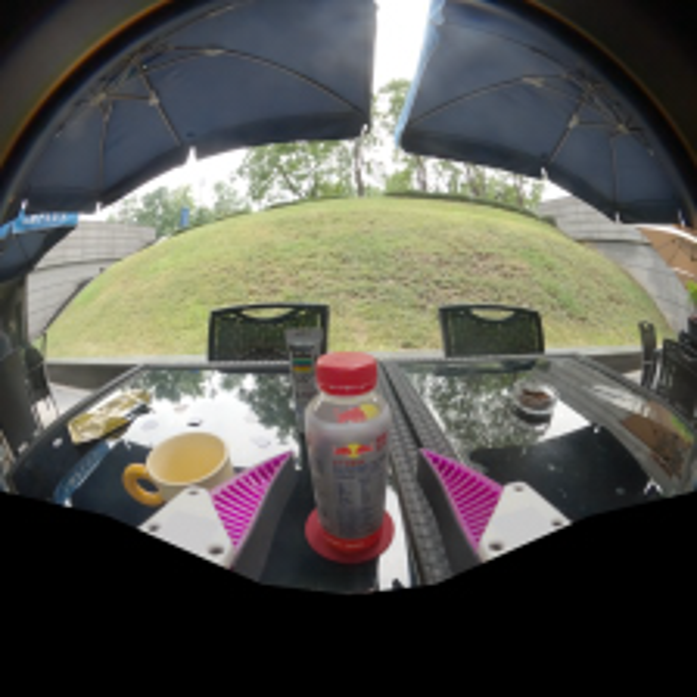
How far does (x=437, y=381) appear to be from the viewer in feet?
2.002

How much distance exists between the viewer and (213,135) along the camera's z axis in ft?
4.092

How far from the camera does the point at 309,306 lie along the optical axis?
3.210ft

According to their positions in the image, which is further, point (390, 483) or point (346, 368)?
point (390, 483)

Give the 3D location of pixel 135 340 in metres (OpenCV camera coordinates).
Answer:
(-2.918, -0.098, 2.851)

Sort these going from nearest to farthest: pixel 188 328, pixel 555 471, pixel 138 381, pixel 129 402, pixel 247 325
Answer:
1. pixel 555 471
2. pixel 129 402
3. pixel 138 381
4. pixel 247 325
5. pixel 188 328

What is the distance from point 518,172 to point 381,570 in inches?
89.40

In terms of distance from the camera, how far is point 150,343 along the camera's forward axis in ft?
9.181

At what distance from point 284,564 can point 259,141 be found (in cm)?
195.2

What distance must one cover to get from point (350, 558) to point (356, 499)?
0.259 feet

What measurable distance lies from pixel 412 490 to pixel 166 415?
0.462m

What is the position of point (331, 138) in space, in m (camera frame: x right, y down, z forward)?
(-0.108, -1.289, 1.301)

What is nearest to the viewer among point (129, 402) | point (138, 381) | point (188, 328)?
point (129, 402)

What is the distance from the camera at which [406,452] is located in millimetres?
352

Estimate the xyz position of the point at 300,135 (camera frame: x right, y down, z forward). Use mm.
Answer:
(-304, -1328, 1287)

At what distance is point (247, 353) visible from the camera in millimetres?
938

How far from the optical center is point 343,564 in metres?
0.185

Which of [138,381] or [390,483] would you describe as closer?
[390,483]

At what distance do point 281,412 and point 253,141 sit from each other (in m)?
1.734

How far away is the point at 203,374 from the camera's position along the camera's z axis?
0.663m

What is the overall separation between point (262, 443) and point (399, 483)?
0.210 m

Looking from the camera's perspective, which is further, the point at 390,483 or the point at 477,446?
the point at 477,446

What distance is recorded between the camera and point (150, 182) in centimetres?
134.9
